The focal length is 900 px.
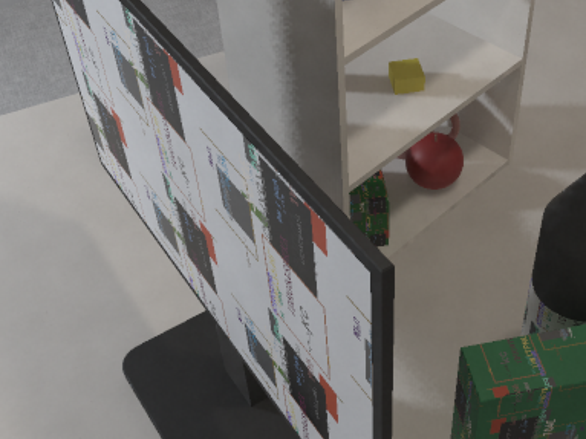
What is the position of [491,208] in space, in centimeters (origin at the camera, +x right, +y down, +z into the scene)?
(24.1, -1.3, 109.1)

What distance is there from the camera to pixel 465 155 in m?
1.15

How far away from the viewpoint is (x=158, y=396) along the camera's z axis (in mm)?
929

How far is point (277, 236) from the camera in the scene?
0.56 metres

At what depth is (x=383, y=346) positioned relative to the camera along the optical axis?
1.597ft

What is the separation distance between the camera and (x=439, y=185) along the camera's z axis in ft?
3.54

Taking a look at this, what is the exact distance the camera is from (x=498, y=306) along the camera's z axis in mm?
989

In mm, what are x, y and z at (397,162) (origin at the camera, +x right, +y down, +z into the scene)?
(132, -72, 1146)

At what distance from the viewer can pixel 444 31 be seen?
1069mm

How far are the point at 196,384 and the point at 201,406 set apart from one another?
27 millimetres

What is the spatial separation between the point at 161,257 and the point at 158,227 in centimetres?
20.5

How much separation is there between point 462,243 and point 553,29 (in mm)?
457

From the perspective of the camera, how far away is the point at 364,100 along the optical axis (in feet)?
3.25
